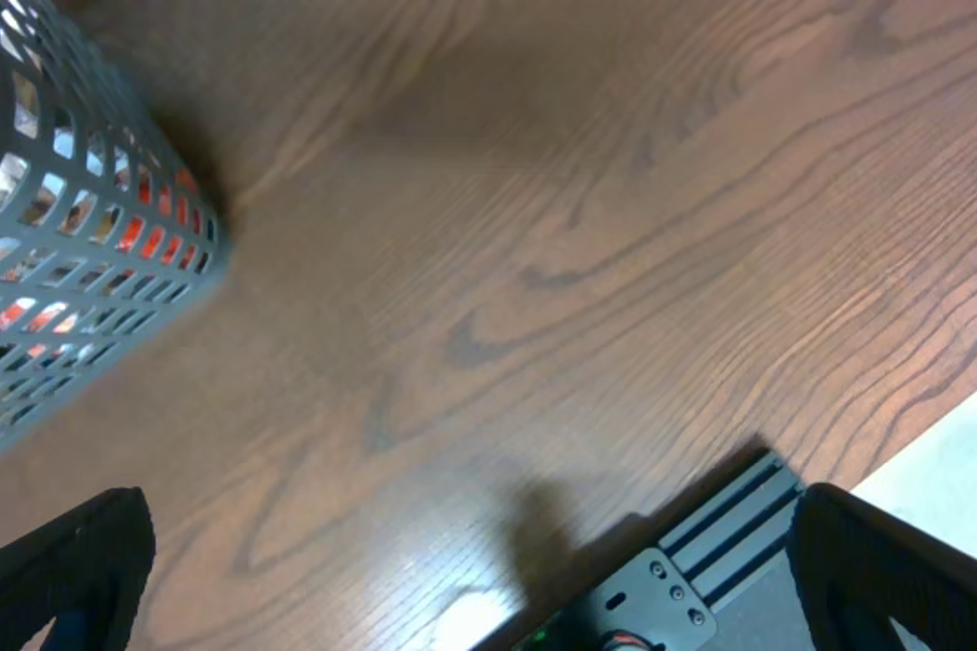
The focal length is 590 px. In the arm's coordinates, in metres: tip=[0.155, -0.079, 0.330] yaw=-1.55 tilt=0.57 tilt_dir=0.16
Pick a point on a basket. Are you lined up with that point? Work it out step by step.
Basket: pixel (64, 235)
Where the gripper would land: (518, 432)
Offset right in the image ≈ -0.219 m
Offset up in the image ≈ 0.102 m
Image right, in the arm's axes = (cos(yaw), sin(yaw)) = (cos(-1.55), sin(-1.55)) = (0.021, -1.000)
Image up, in the arm's axes = (-sin(yaw), cos(yaw)) = (1.000, 0.021)
Move = offset right × image right + offset up × image up = -0.219 × (0.021, -1.000) + 0.102 × (1.000, 0.021) = (0.097, 0.221) m
Goal = tip + move = (0.155, -0.079) + (0.097, 0.221) = (0.252, 0.142) m
Length of the move = √(0.097² + 0.221²) = 0.241 m
Lined up (within 0.02 m)? 0.241 ≥ 0.02, so no
